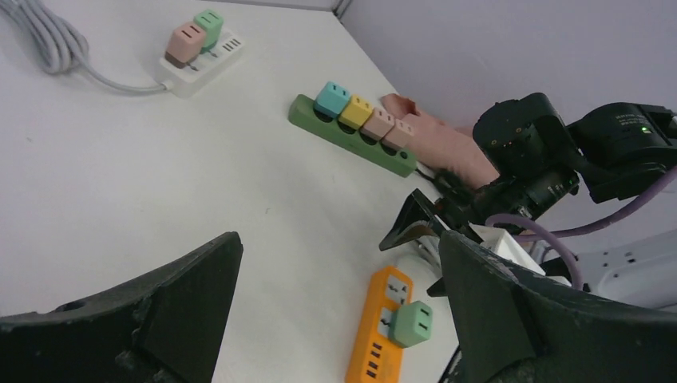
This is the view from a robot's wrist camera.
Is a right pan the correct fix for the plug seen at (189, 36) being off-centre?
no
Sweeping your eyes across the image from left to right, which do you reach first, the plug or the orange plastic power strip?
the plug
